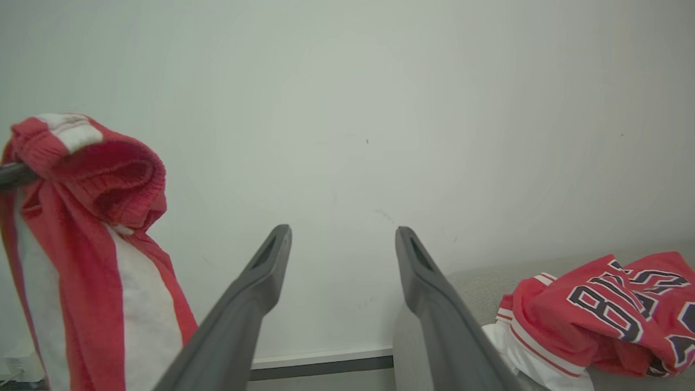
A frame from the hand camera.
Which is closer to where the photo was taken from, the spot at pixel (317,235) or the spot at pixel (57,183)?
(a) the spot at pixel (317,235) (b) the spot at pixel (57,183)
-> (b)
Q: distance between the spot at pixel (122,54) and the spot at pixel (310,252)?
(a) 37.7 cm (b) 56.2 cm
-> (b)
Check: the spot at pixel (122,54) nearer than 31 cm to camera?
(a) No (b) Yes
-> (a)
